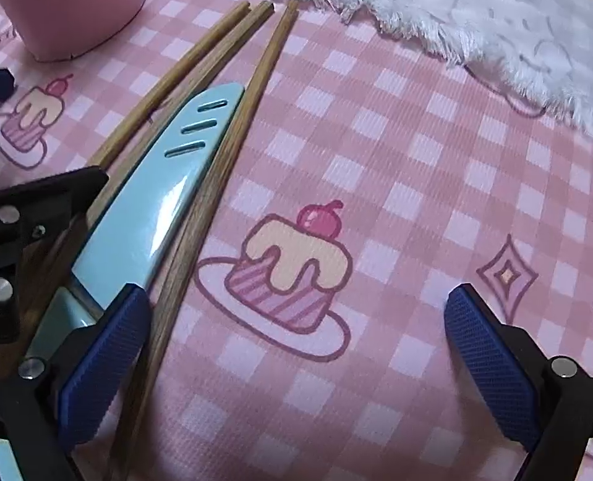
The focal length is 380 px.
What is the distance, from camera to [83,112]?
5.82 inches

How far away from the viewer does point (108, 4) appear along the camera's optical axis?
5.77 inches

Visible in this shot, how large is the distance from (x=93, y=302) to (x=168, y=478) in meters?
0.066

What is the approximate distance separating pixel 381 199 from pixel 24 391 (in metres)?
0.124

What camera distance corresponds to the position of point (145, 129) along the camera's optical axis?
5.65 inches

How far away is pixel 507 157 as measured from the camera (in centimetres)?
13.8

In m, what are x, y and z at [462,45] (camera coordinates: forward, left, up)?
(0.148, -0.078, 0.088)

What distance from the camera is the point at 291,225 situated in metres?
0.131

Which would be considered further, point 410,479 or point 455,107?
point 455,107

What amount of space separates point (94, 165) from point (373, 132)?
0.355ft

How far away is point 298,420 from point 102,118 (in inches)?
5.61

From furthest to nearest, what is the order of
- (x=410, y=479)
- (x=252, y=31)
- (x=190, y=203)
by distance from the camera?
(x=252, y=31), (x=190, y=203), (x=410, y=479)

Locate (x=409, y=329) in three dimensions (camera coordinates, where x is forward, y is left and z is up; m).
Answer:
(0.120, -0.037, -0.030)

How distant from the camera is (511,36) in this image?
15.7 centimetres

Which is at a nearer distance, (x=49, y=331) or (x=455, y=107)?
(x=49, y=331)

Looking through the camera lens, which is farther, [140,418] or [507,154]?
[507,154]

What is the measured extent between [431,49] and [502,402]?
14.8 cm

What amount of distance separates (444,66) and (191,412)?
6.83 inches

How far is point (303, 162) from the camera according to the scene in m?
0.139

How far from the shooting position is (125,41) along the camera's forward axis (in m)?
0.161

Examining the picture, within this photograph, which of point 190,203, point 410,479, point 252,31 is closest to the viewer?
point 410,479

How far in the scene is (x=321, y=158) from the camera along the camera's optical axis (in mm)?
139

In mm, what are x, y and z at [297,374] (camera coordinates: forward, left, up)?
(116, 0, -43)
